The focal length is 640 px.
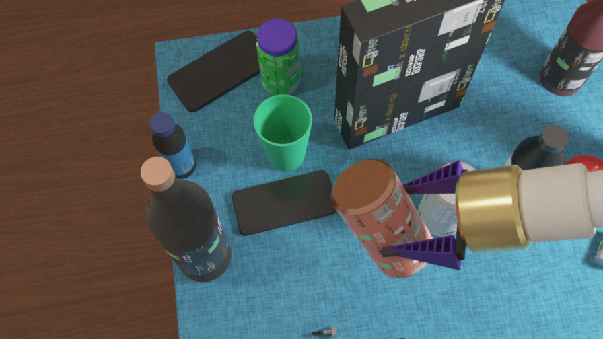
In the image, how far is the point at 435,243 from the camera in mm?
582

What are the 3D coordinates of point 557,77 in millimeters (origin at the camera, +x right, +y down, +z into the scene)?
(382, -138, 956)

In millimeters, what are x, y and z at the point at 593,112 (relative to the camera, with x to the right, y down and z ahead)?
(446, -87, 978)

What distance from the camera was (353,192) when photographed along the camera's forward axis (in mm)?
600

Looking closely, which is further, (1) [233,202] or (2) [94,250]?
(2) [94,250]

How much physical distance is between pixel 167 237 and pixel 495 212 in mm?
354

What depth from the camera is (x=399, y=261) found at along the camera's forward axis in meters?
0.637

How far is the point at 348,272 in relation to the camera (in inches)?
34.90

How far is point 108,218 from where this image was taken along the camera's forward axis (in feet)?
5.922

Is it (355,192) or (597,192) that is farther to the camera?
(355,192)

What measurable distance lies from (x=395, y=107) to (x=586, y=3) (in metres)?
0.290

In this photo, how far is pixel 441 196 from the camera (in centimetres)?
79.8

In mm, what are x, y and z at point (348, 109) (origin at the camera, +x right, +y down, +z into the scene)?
(64, -81, 868)

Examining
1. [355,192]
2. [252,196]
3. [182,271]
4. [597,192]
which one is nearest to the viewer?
[597,192]

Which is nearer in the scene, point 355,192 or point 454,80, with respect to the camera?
point 355,192

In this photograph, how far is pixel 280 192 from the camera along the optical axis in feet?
3.039

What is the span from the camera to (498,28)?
41.03 inches

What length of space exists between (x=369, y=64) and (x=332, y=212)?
0.811 feet

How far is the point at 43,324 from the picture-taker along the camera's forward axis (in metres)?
1.691

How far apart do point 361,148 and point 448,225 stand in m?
0.184

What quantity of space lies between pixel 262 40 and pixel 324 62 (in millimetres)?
161

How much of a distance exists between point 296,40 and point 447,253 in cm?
43.6

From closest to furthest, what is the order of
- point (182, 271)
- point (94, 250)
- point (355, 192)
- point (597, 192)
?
point (597, 192) < point (355, 192) < point (182, 271) < point (94, 250)
